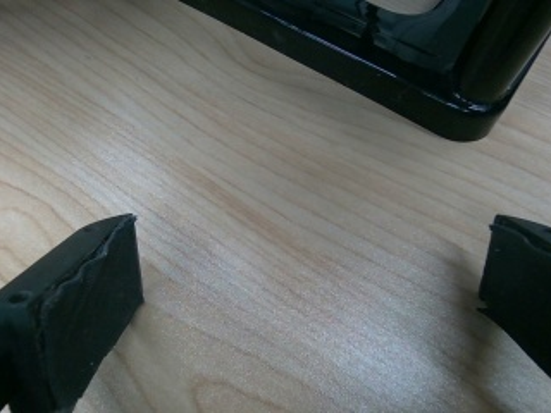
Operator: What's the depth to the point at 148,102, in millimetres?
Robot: It's 130 millimetres away.
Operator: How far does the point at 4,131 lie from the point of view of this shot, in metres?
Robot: The point at 4,131 sits about 0.12 metres away.
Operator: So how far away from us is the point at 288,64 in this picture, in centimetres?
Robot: About 14 centimetres.
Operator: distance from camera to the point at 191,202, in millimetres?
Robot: The camera is 111 millimetres from the point at 191,202.
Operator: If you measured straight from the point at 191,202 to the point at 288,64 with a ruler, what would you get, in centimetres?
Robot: Around 6 centimetres, point to point.
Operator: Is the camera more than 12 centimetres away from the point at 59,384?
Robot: no
